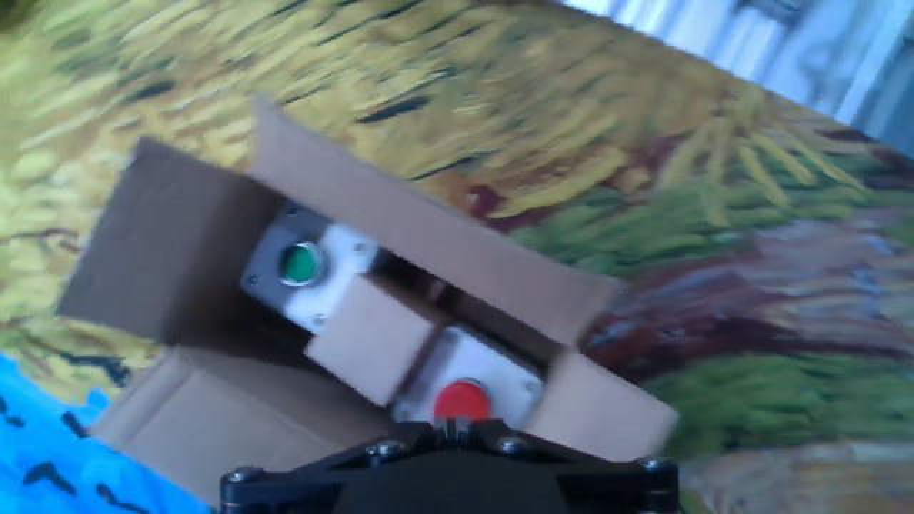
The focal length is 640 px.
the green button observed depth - 410 mm
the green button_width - 27 mm
